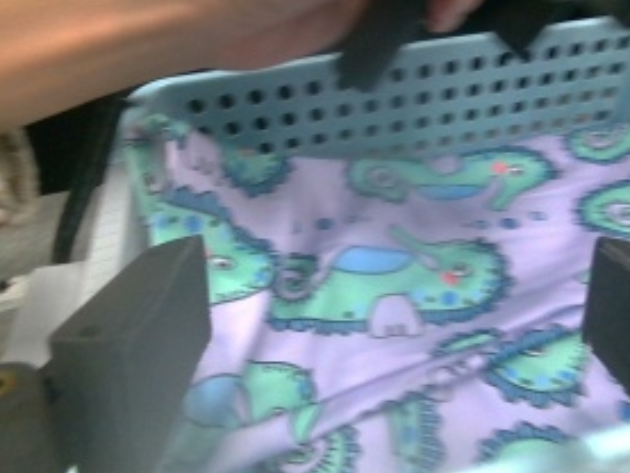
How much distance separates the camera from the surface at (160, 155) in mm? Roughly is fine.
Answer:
about 235 mm
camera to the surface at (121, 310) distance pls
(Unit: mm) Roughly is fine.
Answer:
about 72 mm
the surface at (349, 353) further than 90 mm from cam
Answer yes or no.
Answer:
yes
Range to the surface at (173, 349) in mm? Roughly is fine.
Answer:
about 82 mm
